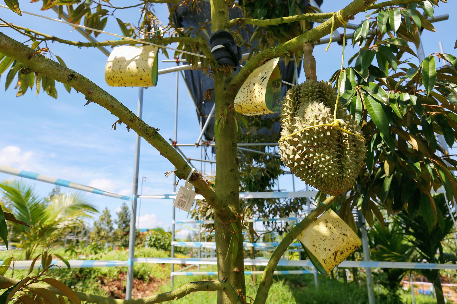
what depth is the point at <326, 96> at 863 mm
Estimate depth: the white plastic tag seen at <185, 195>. 967 mm
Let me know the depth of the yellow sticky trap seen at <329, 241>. 1016 mm
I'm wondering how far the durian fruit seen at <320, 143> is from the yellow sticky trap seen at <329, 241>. 369 mm
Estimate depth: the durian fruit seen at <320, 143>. 784 mm
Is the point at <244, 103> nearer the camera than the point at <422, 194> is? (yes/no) yes
